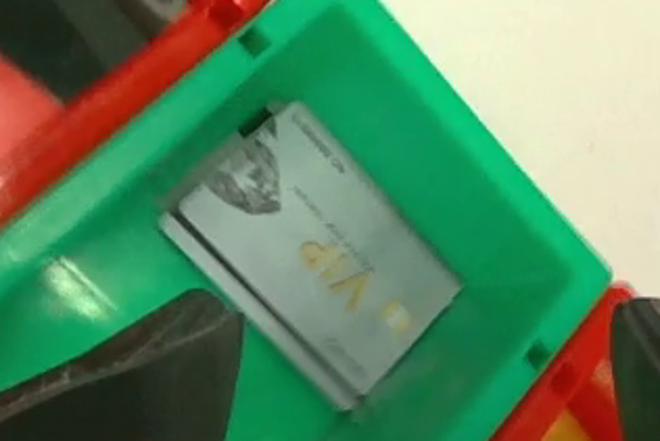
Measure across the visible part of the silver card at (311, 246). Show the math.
Real size ≈ 8.9 cm
Edges: (222, 155), (409, 347)
Apparent size = √((409 − 222)² + (347 − 155)²) = 268 px
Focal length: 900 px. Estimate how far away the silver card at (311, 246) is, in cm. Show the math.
Depth = focal length × real size ÷ apparent size = 900 × 8.9 ÷ 268 = 29.9 cm
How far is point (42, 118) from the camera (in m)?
0.284
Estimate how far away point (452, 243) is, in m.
0.303
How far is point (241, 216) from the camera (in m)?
0.290
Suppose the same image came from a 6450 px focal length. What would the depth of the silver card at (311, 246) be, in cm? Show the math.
Depth = focal length × real size ÷ apparent size = 6450 × 8.9 ÷ 268 = 214.2 cm
